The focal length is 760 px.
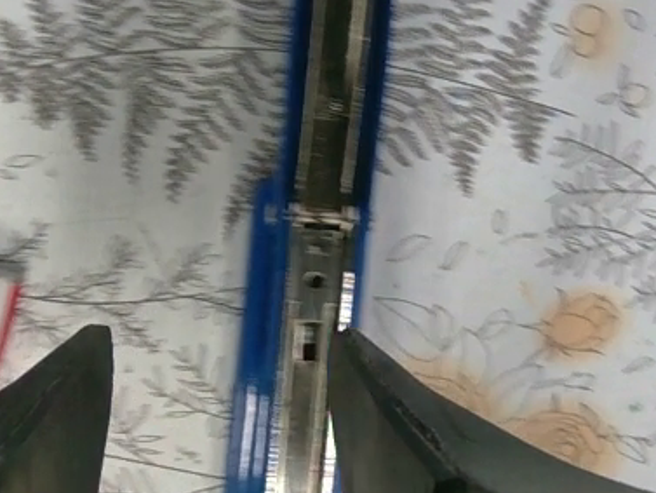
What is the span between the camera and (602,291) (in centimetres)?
22.6

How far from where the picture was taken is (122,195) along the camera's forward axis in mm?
202

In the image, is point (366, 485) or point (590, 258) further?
point (590, 258)

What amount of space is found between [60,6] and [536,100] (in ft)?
0.425

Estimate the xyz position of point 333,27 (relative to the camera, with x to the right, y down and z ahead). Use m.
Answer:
(0.001, -0.050, 0.174)

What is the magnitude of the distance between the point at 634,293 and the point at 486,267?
4.3 cm

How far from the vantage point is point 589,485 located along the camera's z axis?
78mm

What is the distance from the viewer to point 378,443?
0.335 feet

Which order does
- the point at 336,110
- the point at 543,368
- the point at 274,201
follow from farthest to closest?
the point at 543,368, the point at 274,201, the point at 336,110

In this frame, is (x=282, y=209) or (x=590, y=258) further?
(x=590, y=258)

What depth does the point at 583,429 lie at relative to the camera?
0.234 metres

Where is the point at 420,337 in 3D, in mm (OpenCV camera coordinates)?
(25, 26, 222)

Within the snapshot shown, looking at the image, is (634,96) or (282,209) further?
(634,96)

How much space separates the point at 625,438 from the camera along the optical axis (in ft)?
0.776

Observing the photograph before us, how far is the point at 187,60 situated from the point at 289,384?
3.50 inches

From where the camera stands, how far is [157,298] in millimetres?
210

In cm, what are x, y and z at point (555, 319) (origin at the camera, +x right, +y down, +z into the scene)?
(6.4, 2.1, 22.6)

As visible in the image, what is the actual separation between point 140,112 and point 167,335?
0.208ft

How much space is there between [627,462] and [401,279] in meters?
0.090

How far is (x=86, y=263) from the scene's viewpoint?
0.672 feet

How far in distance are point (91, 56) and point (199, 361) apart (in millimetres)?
90

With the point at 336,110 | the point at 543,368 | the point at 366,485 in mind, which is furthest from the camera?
the point at 543,368

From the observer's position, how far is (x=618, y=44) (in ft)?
0.694
